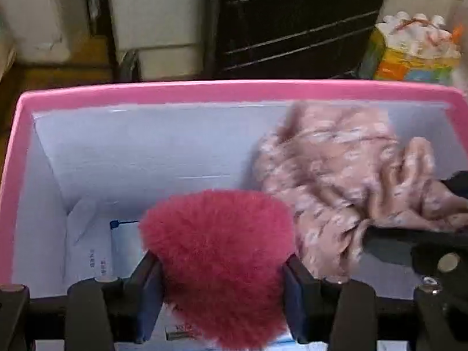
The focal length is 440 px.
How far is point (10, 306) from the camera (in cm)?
8.7
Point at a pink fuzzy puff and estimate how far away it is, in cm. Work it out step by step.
Location: (222, 245)
Opposite edges: (216, 190), (216, 343)
Size in the image = 343 - 190 = 153 px
Actual size ≈ 5.6 cm
Distance from the camera = focal length · actual size / size in the image = 440 · 5.6 / 153 = 16.1 cm
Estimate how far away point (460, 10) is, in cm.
104.9
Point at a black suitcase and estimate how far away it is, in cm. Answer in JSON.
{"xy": [290, 9], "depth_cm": 76.6}
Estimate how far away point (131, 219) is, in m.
0.251
